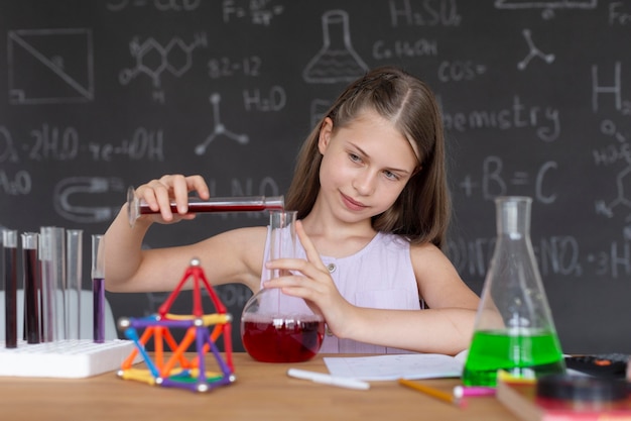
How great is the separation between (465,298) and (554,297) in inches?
61.5

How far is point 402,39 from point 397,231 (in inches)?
55.4

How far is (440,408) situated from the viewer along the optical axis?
771mm

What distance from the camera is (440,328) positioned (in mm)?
1321

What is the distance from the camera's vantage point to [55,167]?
10.4ft

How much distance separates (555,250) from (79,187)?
1.84m

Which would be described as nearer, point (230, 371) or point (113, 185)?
point (230, 371)

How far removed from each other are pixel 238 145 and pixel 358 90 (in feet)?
4.62

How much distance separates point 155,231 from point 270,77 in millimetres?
742

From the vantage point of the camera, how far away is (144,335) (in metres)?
0.91

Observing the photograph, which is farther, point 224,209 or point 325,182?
point 325,182

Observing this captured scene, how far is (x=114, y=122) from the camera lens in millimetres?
3160

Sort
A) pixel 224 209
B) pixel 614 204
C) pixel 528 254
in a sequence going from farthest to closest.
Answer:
pixel 614 204
pixel 224 209
pixel 528 254

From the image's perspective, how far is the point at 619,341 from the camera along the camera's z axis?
3.05 metres

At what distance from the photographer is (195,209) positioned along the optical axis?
1156mm

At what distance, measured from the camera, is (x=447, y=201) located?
73.1 inches

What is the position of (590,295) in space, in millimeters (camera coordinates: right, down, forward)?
(1037, 320, 3066)

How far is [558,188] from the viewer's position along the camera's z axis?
3.07 meters

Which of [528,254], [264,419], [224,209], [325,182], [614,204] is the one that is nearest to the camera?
[264,419]

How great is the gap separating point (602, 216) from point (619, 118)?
38 centimetres

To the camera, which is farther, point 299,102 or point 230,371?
point 299,102

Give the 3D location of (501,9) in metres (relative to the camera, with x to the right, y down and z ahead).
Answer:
(0.71, -0.77, 3.11)

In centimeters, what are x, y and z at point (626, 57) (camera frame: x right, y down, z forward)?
(118, -58, 307)
